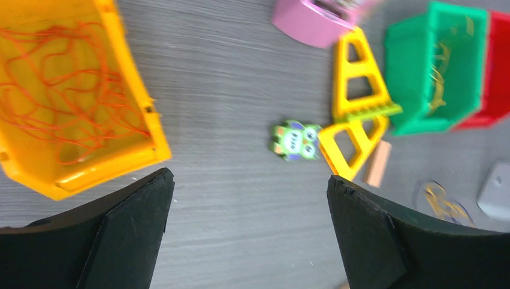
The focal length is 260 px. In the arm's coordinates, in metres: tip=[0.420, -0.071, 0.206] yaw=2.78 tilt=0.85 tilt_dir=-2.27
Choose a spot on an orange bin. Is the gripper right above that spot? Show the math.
Orange bin: pixel (82, 135)
Spot straight below the gripper: (198, 147)
Error right in the picture ≈ -0.127 m
Error up in the picture ≈ 0.017 m
Picture right, in the arm's axes = (cos(yaw), sin(yaw)) = (cos(2.78), sin(2.78)) = (-0.935, 0.354)
Picture up, in the arm's axes = (-sin(yaw), cos(yaw)) = (-0.354, -0.935)
Move = error right × picture right + error up × picture up = -0.127 × (-0.935, 0.354) + 0.017 × (-0.354, -0.935) = (0.113, -0.061) m
Target = tip + move = (0.420, -0.071) + (0.113, -0.061) = (0.533, -0.132) m
Distance to move = √(0.113² + (-0.061)²) = 0.128 m
Lined up (within 0.02 m)? 0.128 ≥ 0.02, so no
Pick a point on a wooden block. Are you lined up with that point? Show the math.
Wooden block: pixel (376, 168)
Spot straight below the gripper: (198, 147)
Error right in the picture ≈ 0.284 m
Error up in the picture ≈ -0.043 m
Picture right, in the arm's axes = (cos(yaw), sin(yaw)) = (cos(2.78), sin(2.78)) = (-0.935, 0.354)
Picture up, in the arm's axes = (-sin(yaw), cos(yaw)) = (-0.354, -0.935)
Move = error right × picture right + error up × picture up = 0.284 × (-0.935, 0.354) + (-0.043) × (-0.354, -0.935) = (-0.250, 0.141) m
Target = tip + move = (0.420, -0.071) + (-0.250, 0.141) = (0.170, 0.070) m
Distance to move = √((-0.250)² + 0.141²) = 0.287 m
Lined up (within 0.02 m)? 0.287 ≥ 0.02, so no
